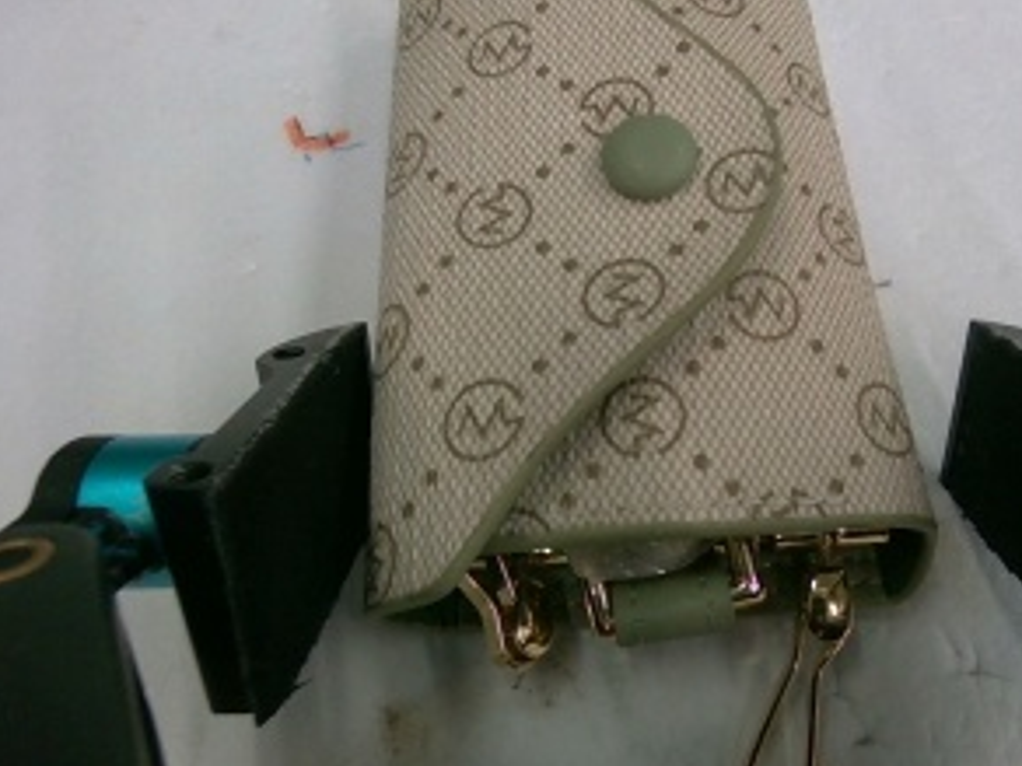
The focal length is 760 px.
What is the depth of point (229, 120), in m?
0.125
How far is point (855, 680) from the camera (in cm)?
9.0
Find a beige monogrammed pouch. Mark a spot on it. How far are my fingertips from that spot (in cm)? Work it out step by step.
Where the fingertips would meet: at (664, 456), depth ≈ 11.2 cm
Beige monogrammed pouch: at (638, 389), depth ≈ 7.5 cm
Ahead = object depth - fingertip depth = 7.5 - 11.2 = -3.7 cm
Right of the fingertips ≈ -0.5 cm
Down from the fingertips ≈ -0.9 cm
Total distance = √(ahead² + right² + down²) = √((-3.7)² + (-0.5)² + (-0.9)²) = 3.8 cm
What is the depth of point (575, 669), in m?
0.090
